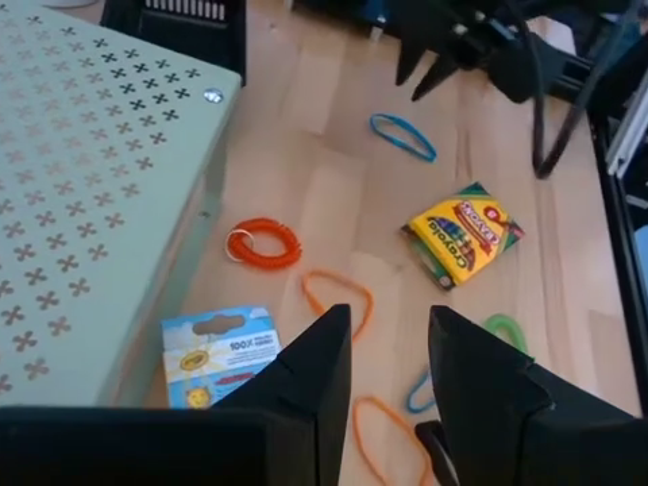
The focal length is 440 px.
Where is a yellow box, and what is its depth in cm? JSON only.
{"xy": [466, 230], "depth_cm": 39.7}
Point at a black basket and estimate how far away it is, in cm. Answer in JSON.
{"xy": [196, 27], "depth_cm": 43.1}
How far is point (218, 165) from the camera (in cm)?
30.3
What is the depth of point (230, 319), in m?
0.286
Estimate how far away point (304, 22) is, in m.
0.487
